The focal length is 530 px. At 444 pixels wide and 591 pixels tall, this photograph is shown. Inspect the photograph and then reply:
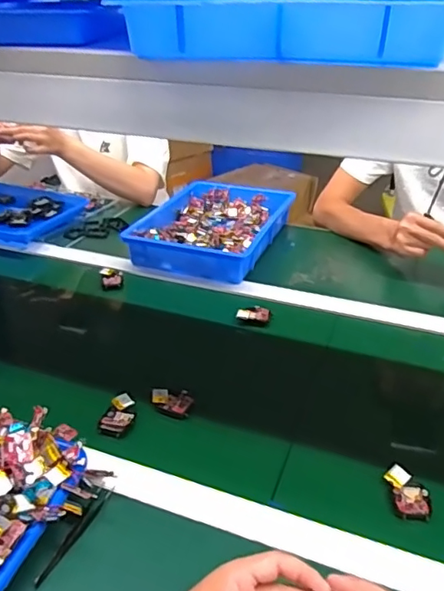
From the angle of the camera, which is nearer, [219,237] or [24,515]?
[24,515]

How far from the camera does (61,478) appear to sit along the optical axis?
0.51m

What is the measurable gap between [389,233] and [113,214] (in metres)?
0.58

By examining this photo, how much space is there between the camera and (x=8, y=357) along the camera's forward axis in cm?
141.7

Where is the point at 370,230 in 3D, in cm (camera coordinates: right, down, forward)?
(28.6, -12.6, 102.3)

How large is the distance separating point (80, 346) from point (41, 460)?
915 millimetres

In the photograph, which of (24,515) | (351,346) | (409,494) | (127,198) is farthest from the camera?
(127,198)

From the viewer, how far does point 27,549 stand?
46.1cm

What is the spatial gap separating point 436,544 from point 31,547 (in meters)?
0.37

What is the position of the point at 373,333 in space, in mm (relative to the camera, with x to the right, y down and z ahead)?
(236, 58, 827)

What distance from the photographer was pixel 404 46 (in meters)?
0.30

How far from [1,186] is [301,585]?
1175 millimetres

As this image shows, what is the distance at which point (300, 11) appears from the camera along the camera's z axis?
306 millimetres

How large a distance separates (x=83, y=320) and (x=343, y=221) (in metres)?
0.77

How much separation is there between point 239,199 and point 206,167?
1.61 m

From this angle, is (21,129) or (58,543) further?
(21,129)

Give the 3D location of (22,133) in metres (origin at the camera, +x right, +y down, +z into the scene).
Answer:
(-0.404, -0.328, 1.064)

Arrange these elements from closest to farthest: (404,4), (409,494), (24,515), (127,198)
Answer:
1. (404,4)
2. (24,515)
3. (409,494)
4. (127,198)

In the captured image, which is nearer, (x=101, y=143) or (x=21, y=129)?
(x=21, y=129)

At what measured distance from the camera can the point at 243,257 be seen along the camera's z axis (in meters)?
0.89

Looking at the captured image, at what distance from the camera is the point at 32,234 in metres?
1.02

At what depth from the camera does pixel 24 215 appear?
3.546 ft

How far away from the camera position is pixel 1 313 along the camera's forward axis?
1370 mm
